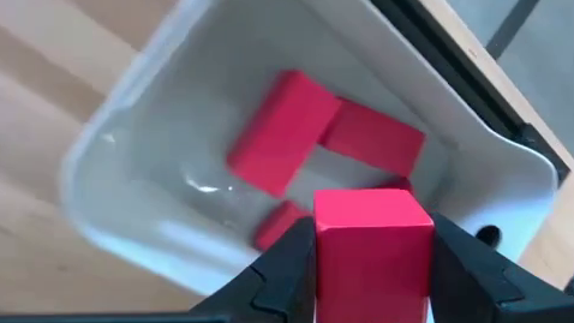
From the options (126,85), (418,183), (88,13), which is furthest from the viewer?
(418,183)

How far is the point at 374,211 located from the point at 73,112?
6.66 inches

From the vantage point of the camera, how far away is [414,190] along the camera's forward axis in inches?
10.34

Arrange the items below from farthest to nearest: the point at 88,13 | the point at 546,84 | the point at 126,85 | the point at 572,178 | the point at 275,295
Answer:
the point at 546,84 → the point at 572,178 → the point at 88,13 → the point at 126,85 → the point at 275,295

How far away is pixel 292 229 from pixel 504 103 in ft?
0.713

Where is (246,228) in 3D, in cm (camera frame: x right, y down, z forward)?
(-2.4, 4.1, 24.2)

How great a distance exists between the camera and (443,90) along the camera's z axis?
195 millimetres

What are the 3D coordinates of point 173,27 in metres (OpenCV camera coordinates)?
(-0.037, -0.044, 0.132)

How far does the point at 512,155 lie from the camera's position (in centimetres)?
20.3

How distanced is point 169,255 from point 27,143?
101mm

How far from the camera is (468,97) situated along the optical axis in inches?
9.37

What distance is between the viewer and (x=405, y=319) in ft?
0.307

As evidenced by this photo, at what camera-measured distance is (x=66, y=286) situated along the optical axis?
22.0 centimetres

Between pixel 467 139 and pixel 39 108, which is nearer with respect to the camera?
pixel 39 108

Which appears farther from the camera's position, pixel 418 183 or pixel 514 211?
pixel 418 183

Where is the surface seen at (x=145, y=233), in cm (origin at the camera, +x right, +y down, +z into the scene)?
(-5.7, 3.0, 16.6)

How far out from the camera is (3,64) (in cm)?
19.2

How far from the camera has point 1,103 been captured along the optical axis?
195 millimetres

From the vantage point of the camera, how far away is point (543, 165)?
19.1 centimetres

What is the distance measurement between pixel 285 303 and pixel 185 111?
6.82 inches

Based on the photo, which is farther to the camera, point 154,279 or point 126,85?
point 154,279

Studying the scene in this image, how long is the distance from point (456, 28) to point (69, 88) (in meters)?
0.232

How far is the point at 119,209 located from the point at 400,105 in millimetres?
172
